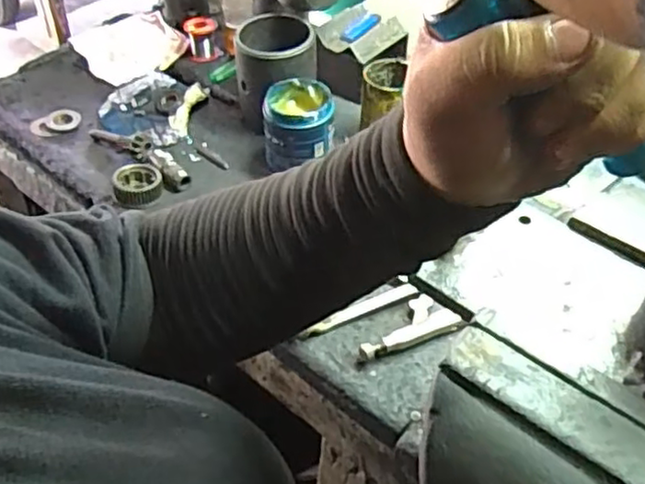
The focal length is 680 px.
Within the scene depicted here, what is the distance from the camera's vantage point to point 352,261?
30.5 cm

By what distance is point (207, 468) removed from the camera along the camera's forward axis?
253 mm

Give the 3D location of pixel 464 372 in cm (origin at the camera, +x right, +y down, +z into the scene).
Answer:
(7.8, 7.2, 37.7)

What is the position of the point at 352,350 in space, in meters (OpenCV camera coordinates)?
(0.032, 0.113, 0.713)

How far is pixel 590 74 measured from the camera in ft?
0.65

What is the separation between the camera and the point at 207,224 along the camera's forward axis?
341mm

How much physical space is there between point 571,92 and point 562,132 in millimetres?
16

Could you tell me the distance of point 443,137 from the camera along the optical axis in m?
0.21

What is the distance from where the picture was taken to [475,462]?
0.36 meters

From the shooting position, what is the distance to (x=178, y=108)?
101.0 centimetres

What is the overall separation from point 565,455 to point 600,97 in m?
0.21

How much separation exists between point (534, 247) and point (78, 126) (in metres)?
0.78

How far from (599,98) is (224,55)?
1.01 meters

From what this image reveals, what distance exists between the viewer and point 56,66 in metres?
1.11

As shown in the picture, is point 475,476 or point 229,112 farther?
point 229,112

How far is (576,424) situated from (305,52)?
681mm

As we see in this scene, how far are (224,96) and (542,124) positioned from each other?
3.035ft

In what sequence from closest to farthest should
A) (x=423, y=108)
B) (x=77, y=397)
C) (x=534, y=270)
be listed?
(x=423, y=108) → (x=77, y=397) → (x=534, y=270)

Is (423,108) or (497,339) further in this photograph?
(497,339)

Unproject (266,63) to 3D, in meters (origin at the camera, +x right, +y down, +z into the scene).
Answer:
(-0.077, -0.244, 0.921)

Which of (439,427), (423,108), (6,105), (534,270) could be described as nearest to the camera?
(423,108)

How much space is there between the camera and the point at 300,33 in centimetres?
94.9

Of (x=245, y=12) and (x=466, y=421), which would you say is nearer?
(x=466, y=421)
